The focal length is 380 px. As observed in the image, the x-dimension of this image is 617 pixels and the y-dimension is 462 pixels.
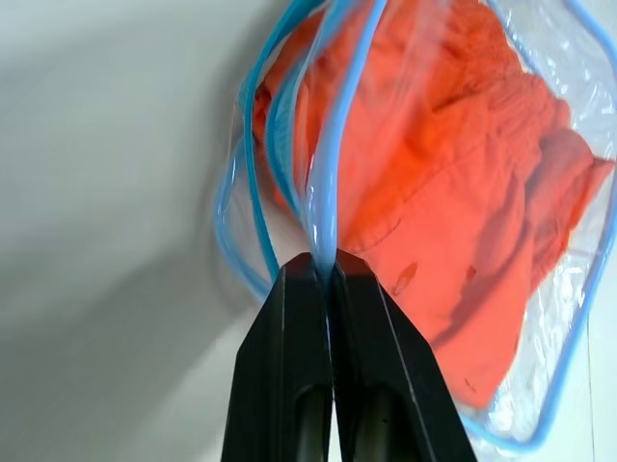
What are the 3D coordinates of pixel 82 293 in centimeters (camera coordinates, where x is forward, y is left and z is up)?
(11.0, 6.5, -1.8)

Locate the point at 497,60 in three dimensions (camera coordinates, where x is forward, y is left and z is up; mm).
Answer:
(183, -95, 83)

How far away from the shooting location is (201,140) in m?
0.138

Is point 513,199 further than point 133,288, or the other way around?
point 513,199

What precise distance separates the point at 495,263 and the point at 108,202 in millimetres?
161

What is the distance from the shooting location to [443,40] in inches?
6.50

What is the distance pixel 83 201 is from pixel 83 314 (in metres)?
0.034

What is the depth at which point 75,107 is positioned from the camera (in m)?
0.117

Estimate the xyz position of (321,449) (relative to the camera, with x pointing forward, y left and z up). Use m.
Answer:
(0.061, -0.003, -0.035)

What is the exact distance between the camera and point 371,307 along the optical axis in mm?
70

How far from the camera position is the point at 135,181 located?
12.4 cm

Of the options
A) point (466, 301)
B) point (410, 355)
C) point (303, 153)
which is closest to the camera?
point (410, 355)

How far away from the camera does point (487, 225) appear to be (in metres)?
0.172

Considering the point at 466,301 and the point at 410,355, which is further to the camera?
the point at 466,301

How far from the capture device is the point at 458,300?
0.161 m

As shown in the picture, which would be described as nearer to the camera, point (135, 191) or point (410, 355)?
point (410, 355)

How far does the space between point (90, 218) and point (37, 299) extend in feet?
0.087

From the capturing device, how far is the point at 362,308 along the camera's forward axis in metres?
0.069

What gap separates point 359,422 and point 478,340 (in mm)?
124

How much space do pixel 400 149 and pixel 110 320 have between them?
11.8cm

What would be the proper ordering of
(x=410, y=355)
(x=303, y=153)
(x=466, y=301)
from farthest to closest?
(x=466, y=301), (x=303, y=153), (x=410, y=355)

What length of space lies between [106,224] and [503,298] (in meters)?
0.164

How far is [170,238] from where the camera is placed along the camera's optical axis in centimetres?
12.7
